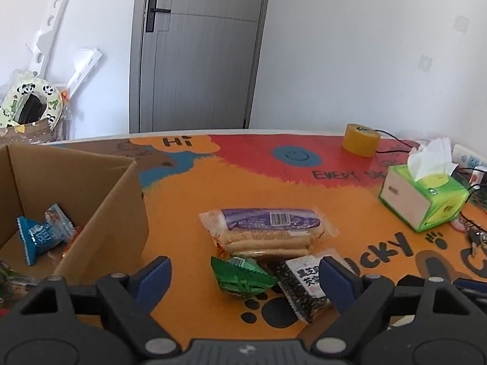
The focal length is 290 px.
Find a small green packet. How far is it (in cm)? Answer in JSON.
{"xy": [241, 276], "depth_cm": 21.8}
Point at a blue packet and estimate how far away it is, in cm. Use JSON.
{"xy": [40, 236], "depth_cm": 21.1}
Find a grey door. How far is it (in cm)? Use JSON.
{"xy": [202, 29], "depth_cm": 165.0}
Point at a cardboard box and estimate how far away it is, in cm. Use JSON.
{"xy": [109, 219], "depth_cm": 17.0}
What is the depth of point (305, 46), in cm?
136.8
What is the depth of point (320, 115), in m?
1.330
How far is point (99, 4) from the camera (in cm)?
130.3
